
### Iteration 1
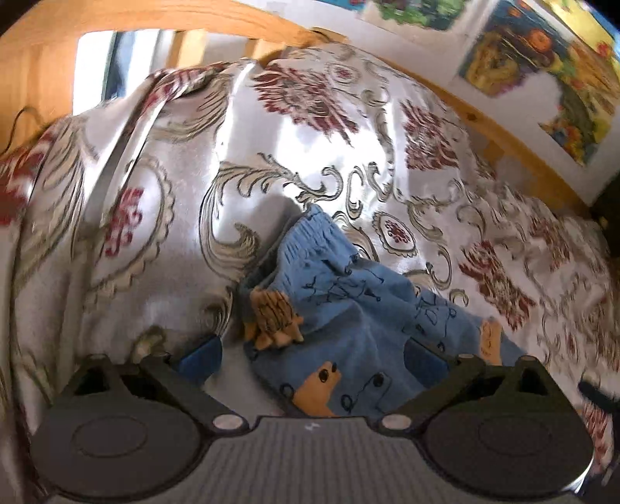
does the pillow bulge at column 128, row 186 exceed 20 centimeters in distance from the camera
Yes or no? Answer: No
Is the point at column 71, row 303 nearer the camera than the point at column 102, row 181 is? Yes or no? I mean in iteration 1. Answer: Yes

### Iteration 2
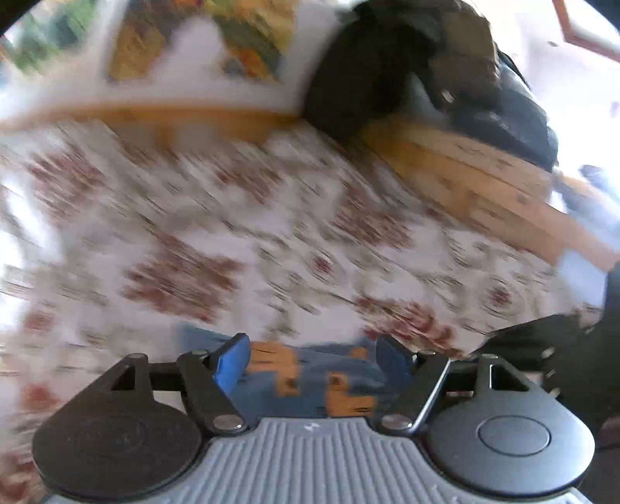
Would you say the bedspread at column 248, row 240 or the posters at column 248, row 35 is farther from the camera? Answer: the posters
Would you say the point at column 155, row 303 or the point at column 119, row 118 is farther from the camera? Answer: It would be the point at column 119, row 118.
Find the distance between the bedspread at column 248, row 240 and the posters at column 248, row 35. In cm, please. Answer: Best guess: 63.2 centimeters.
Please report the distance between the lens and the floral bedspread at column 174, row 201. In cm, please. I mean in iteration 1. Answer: I'd say 13.1 centimeters.
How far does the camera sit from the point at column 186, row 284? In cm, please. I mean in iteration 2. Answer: It's roughly 32.4 centimeters from the lens.
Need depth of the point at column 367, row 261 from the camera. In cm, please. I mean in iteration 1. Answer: It's about 22.0 centimeters away.
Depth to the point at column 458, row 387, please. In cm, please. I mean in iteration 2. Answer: The camera is 8.0 centimeters from the point at column 458, row 387.
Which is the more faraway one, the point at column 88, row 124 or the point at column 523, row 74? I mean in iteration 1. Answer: That's the point at column 523, row 74.
